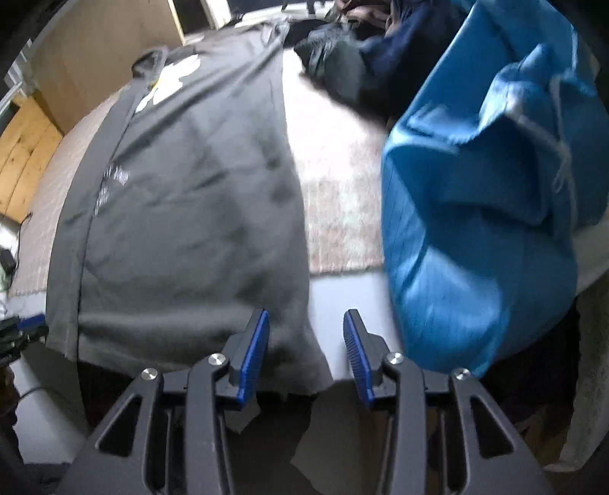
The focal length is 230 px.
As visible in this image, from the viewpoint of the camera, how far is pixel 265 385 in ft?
0.396

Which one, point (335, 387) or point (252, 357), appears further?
point (335, 387)

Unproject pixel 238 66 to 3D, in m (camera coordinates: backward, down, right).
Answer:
(-0.256, -0.274, -0.098)

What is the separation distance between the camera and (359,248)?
144 millimetres

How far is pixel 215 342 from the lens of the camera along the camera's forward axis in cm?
13.5

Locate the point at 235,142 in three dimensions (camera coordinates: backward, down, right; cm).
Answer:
(-19.8, -10.3, -6.5)

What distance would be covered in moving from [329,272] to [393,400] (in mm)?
89

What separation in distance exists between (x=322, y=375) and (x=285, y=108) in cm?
23.3

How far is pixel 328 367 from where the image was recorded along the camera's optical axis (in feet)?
0.401

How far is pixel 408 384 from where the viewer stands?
2.49 inches

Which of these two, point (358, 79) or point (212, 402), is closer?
point (212, 402)

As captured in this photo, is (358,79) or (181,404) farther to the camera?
(358,79)

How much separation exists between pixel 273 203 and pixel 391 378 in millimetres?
134

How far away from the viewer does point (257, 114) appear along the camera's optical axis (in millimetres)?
208

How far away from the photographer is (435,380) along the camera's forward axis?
0.225 ft

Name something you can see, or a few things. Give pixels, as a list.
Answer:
- crumpled bright blue garment (475, 213)

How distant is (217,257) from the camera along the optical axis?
15.9cm

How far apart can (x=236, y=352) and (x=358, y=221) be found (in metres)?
0.109
